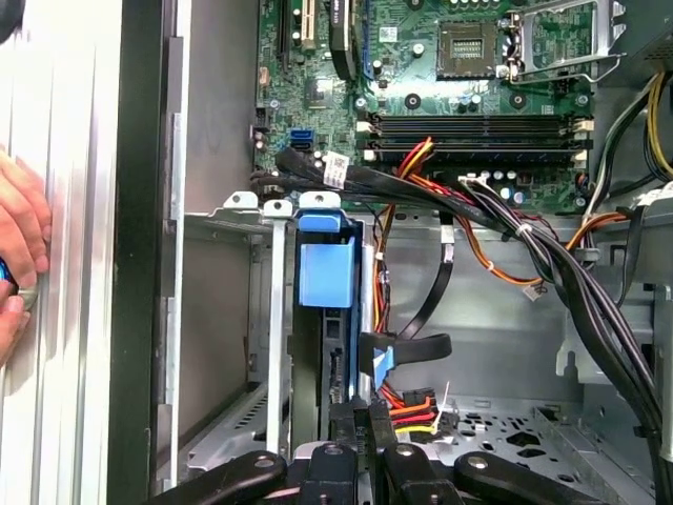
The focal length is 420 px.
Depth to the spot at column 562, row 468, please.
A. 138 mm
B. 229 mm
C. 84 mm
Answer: B
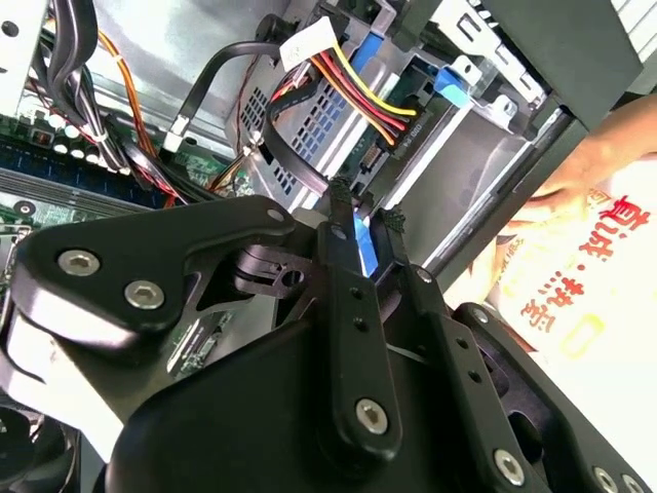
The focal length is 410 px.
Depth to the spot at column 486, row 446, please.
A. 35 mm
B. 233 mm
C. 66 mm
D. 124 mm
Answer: C
